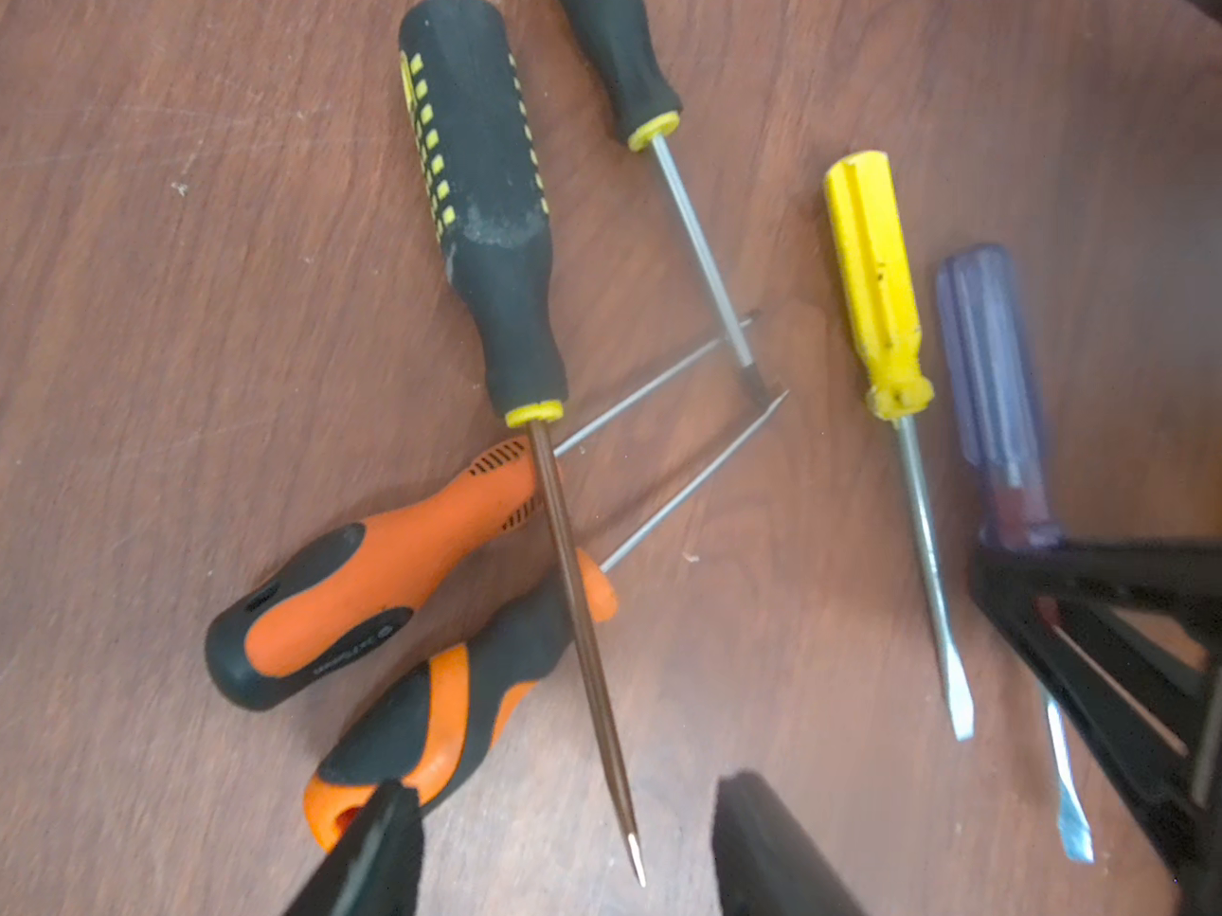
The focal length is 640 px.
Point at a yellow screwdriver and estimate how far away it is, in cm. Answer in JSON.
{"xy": [863, 204], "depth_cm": 17.0}
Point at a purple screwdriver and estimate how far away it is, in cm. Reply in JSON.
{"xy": [977, 283], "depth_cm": 17.8}
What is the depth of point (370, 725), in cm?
13.4
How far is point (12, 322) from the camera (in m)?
0.140
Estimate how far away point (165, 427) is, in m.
0.146
